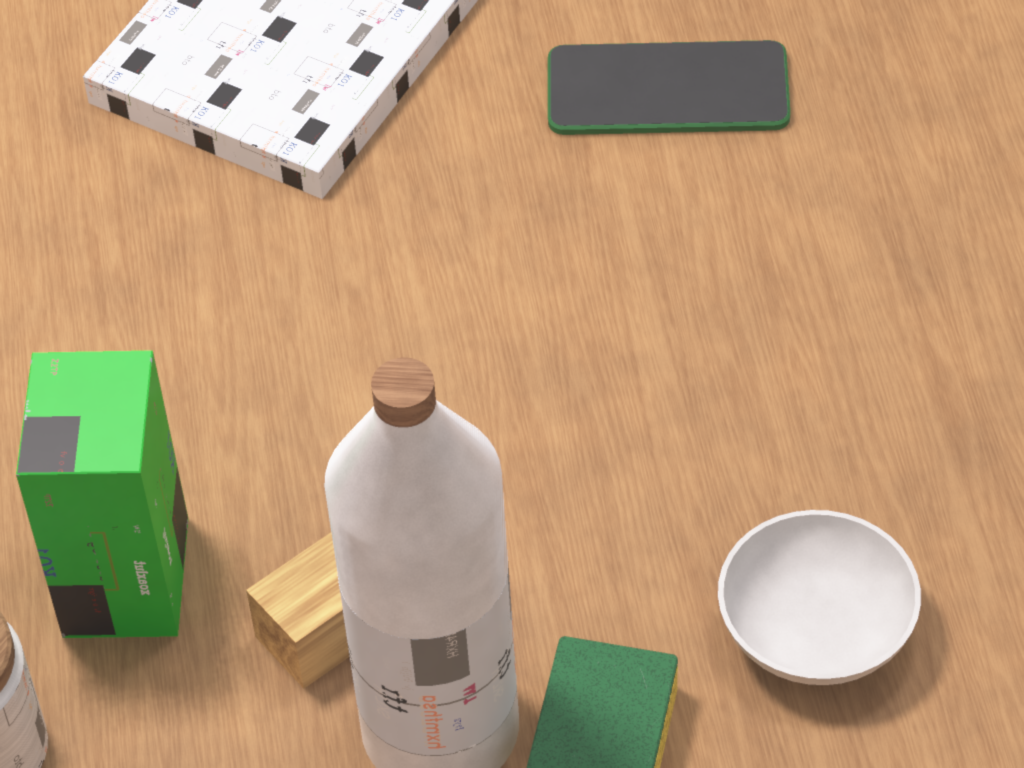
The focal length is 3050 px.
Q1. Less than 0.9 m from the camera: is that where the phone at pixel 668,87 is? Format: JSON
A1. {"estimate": false}

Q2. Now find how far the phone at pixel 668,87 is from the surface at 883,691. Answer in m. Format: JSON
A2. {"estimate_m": 0.47}

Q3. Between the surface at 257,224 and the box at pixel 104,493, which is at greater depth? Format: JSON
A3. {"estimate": "surface at 257,224"}

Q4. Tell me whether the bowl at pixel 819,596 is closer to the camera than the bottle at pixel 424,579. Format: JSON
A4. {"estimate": false}

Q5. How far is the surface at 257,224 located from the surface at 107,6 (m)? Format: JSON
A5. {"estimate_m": 0.23}

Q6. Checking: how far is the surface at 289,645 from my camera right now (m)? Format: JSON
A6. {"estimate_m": 1.69}

